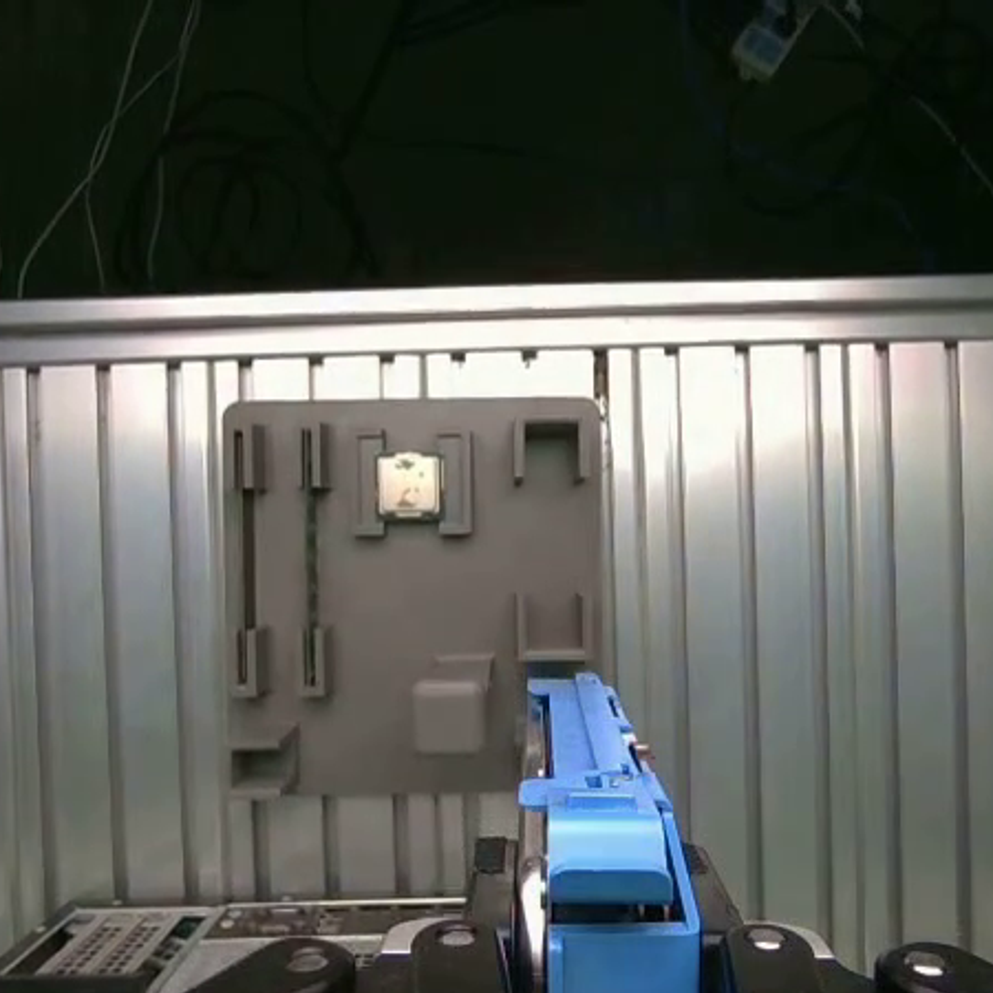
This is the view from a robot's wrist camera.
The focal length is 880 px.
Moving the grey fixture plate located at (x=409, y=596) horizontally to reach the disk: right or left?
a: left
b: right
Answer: b: right
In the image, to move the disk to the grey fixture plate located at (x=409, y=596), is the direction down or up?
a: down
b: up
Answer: b: up
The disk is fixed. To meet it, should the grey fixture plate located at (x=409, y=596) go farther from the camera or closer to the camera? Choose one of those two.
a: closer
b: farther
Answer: a: closer
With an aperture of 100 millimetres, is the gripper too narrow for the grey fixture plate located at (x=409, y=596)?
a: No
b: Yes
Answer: b: Yes
